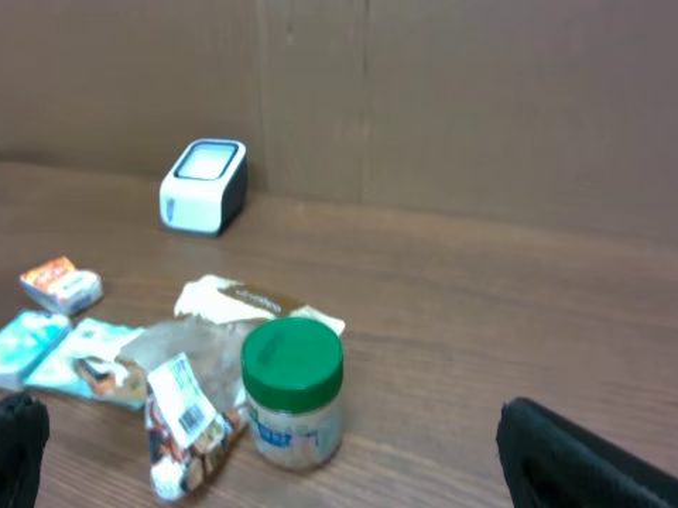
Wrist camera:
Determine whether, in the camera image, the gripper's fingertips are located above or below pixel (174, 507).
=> above
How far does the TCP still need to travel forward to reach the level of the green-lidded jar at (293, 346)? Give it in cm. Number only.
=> 17.1
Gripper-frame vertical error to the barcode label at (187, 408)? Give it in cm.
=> down: 14.7
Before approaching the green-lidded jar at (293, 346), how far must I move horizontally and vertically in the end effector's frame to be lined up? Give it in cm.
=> right: 0.6 and down: 10.6
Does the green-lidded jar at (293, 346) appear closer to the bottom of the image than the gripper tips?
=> no
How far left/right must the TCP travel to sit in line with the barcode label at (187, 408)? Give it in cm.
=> left: 6.3
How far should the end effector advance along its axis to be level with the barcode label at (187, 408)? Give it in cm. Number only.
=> 15.8
